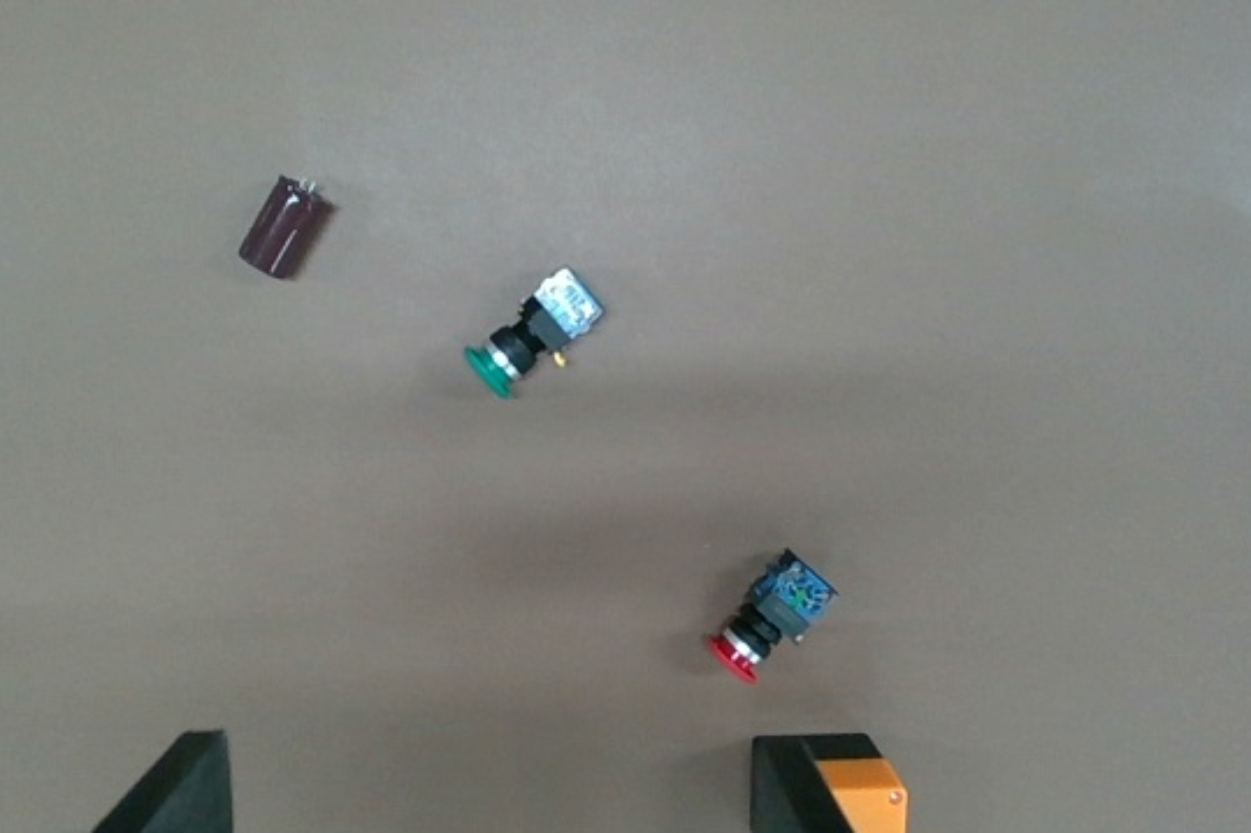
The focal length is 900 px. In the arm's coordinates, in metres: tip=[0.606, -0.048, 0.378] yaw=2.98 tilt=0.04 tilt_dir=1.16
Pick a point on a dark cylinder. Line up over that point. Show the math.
Dark cylinder: at (293, 216)
Spot straight below the gripper: (542, 434)
Offset right in the picture ~ -0.135 m
Offset up in the picture ~ 0.127 m
Picture right, in the arm's axes = (cos(yaw), sin(yaw)) = (cos(2.98), sin(2.98)) = (-0.987, 0.161)
Picture up, in the arm's axes = (-sin(yaw), cos(yaw)) = (-0.161, -0.987)
Move = offset right * picture right + offset up * picture up = -0.135 * (-0.987, 0.161) + 0.127 * (-0.161, -0.987) = (0.113, -0.147) m
Target = tip + move = (0.606, -0.048) + (0.113, -0.147) = (0.719, -0.195) m
Length of the move = sqrt(0.113**2 + (-0.147)**2) = 0.185 m
Lined up before moving (within 0.02 m)? 0.185 >= 0.02, so no
